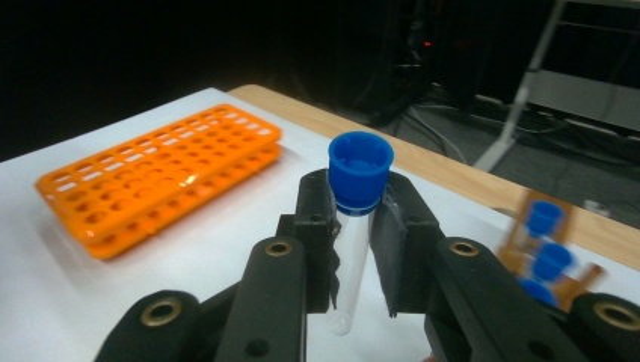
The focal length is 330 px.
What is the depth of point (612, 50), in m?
1.375
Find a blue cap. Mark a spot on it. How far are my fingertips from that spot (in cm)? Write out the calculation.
Where the fingertips would meet: pixel (345, 205), depth: about 11.2 cm
Blue cap: pixel (356, 190), depth: about 8.3 cm
Ahead = object depth - fingertip depth = 8.3 - 11.2 = -2.9 cm
Right of the fingertips: about 0.1 cm
Down from the fingertips: about -0.6 cm
Straight-line distance = sqrt(ahead^2 + right^2 + down^2) = sqrt((-2.9)^2 + 0.1^2 + (-0.6)^2) = 3.0 cm
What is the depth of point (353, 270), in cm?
10.0
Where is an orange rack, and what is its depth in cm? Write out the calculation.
Pixel: (116, 195)
Edge pixels: (62, 222), (280, 132)
Size in the image = sqrt((280 - 62)^2 + (222 - 132)^2) = 236 px
Real size: about 23.8 cm
Depth = focal length * real size / size in the image = 330 * 23.8 / 236 = 33.3 cm
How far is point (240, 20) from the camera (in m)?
1.434
